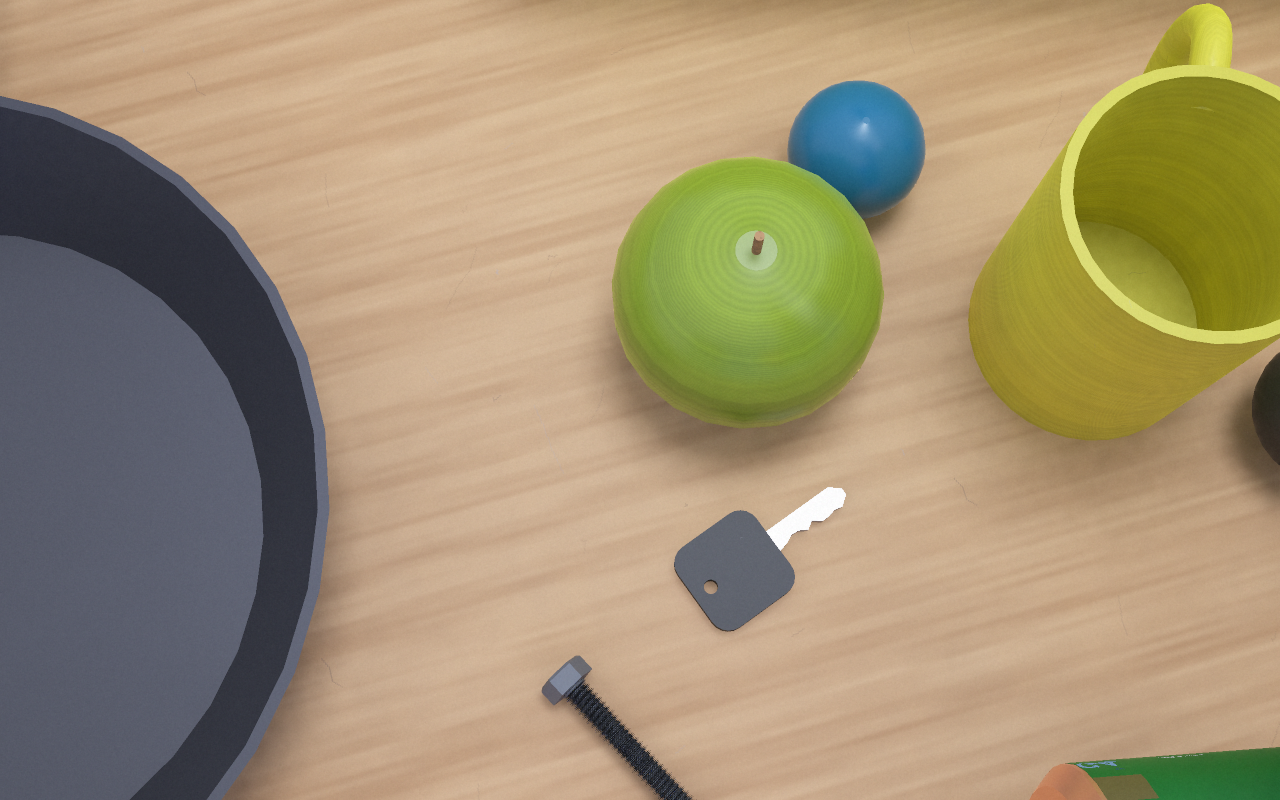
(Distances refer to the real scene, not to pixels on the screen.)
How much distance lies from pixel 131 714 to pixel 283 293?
12.7cm

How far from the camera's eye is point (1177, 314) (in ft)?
1.41

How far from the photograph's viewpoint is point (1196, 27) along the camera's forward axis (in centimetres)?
36.9

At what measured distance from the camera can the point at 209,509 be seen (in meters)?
0.42

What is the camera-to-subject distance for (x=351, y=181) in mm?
445

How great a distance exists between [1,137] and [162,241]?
52 millimetres

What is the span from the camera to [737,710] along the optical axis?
15.98 inches

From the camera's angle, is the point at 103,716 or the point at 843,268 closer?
the point at 843,268

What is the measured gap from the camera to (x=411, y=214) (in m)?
0.44

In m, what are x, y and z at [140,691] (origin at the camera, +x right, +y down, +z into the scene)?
(-0.137, 0.080, 0.403)

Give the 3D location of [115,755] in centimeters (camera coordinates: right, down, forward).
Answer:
(-14.3, 9.7, 39.9)

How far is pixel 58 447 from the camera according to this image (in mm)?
420

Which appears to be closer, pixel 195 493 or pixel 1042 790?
pixel 1042 790

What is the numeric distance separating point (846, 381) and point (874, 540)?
0.06m

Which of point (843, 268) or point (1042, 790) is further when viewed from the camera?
point (843, 268)

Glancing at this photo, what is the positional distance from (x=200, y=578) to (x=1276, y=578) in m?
0.30

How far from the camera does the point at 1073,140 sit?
343mm

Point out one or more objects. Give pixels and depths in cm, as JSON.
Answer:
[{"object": "key", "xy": [746, 561], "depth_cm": 41.3}, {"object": "mug", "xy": [1153, 236], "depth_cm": 43.1}]
